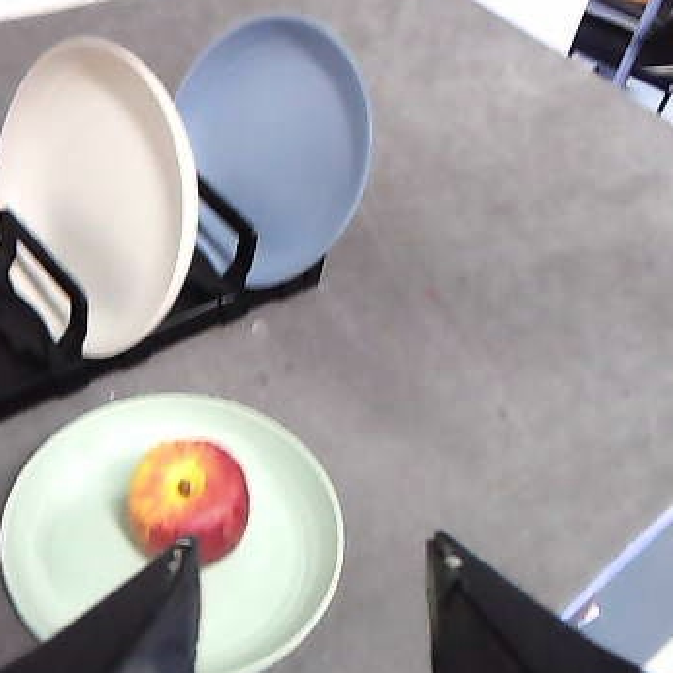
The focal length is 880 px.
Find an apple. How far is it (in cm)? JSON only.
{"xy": [187, 491], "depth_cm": 49.6}
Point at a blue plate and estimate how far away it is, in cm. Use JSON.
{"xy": [272, 99], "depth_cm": 68.0}
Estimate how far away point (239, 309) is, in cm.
68.3
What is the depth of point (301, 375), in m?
0.66
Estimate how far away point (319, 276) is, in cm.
72.3
